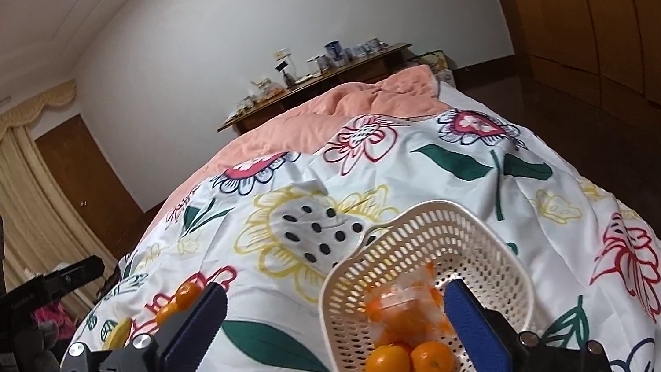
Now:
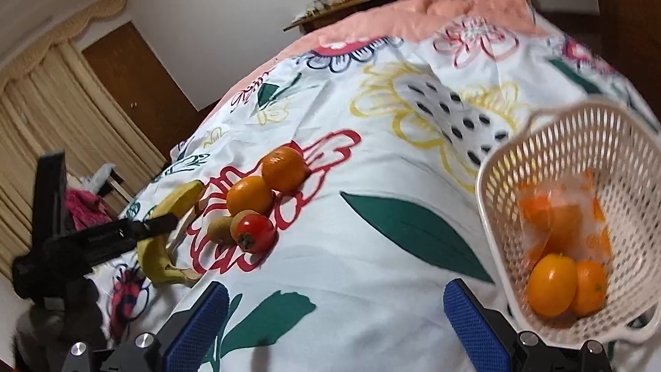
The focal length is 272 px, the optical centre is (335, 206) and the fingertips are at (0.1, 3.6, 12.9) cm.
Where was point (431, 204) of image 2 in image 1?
[274, 322]
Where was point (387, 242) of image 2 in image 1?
[237, 350]
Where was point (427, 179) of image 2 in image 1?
[277, 302]
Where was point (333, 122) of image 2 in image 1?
[224, 257]
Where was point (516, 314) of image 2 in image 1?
out of view
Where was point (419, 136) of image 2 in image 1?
[278, 267]
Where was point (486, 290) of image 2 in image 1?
out of view
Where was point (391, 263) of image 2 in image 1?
[237, 364]
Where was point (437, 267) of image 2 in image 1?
[270, 365]
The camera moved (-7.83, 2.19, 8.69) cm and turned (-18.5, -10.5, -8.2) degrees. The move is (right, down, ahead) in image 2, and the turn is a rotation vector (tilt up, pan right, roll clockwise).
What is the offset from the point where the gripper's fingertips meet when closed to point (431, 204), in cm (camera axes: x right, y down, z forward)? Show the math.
In image 1: (274, 322)
Lens distortion: too large to triangulate
Depth ≈ 16.0 cm
Right of the camera ≈ 5.9 cm
Down from the camera ≈ -0.1 cm
Offset = (right, down, depth) - fingertips = (5.9, -0.1, 16.0) - (0.1, 3.6, 12.9) = (5.8, -3.7, 3.1) cm
Between the fingers? no
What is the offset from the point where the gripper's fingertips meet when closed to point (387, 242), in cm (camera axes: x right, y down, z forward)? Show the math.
In image 1: (237, 350)
Lens distortion: too large to triangulate
Depth ≈ 13.7 cm
Right of the camera = (x - centre x) · depth / focal length = (387 - 335) · 13.7 / 272 = 2.6 cm
Down from the camera = (y - centre y) · depth / focal length = (242 - 206) · 13.7 / 272 = 1.8 cm
Offset = (right, down, depth) - fingertips = (2.6, 1.8, 13.7) - (0.1, 3.6, 12.9) = (2.5, -1.8, 0.8) cm
Between the fingers? maybe
